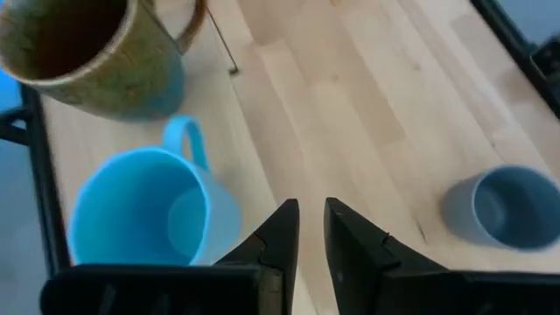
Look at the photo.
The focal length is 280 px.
In the camera's image, would moving the grey-blue mug at (x=503, y=206) straight to the right head it toward the sky-blue mug at (x=140, y=210)?

No.

For the shortest reach from an image edge to the sky-blue mug at (x=140, y=210), should the arm enter from the right or left edge?

Left.

If the two objects were slid sideways until they lined up along the camera's line of sight, which would block the other from view, the grey-blue mug at (x=503, y=206) or the sky-blue mug at (x=140, y=210)?

The sky-blue mug.

If the camera's near clipping plane were pushed steadily outward, which of the sky-blue mug at (x=140, y=210) or the grey-blue mug at (x=503, y=206) would get clipped first?

The sky-blue mug.

